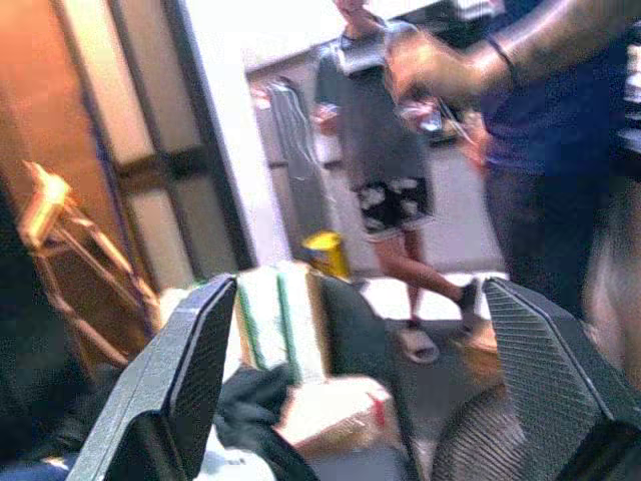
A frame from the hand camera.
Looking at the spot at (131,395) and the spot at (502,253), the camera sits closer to the spot at (131,395).
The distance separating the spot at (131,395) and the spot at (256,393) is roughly 17.7 inches.
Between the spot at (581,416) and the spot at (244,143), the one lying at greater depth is the spot at (244,143).
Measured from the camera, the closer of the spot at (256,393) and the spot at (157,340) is the spot at (157,340).
